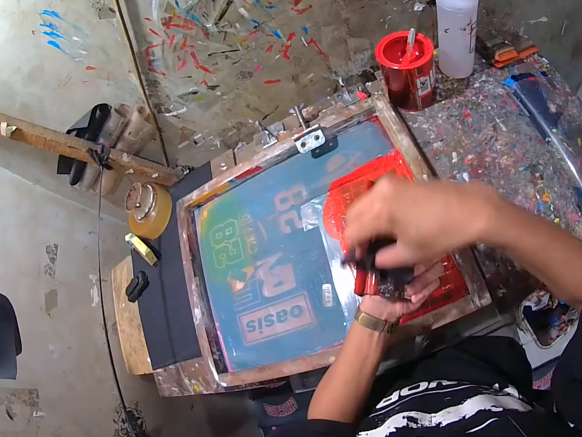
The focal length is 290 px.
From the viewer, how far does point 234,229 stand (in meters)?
0.657

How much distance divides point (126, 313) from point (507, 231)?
96.5 cm

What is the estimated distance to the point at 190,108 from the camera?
2.093 feet

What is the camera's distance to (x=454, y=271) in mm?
430

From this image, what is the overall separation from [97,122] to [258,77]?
390mm

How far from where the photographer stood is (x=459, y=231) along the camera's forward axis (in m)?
0.206

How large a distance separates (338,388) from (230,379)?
0.270m

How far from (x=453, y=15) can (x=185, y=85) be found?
1.851 ft

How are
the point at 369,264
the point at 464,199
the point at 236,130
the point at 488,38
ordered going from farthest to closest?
1. the point at 236,130
2. the point at 488,38
3. the point at 369,264
4. the point at 464,199

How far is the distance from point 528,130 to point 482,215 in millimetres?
426

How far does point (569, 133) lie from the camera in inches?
14.74

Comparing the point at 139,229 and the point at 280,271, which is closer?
the point at 280,271

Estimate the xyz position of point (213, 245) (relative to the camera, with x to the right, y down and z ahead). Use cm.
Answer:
(-18.4, 6.3, 67.4)

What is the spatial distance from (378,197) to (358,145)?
1.278ft

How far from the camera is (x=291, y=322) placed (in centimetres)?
53.7

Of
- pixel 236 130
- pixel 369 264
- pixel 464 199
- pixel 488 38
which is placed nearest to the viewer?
pixel 464 199

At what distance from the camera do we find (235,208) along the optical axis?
678 mm

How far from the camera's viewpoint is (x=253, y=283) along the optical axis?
1.961 ft

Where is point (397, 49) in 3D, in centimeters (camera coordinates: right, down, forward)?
(20.0, -33.7, 48.5)

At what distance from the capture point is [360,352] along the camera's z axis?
0.347 meters

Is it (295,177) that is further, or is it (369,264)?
(295,177)

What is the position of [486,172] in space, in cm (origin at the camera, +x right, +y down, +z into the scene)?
(35.9, -8.6, 45.2)

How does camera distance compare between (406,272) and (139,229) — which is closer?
(406,272)
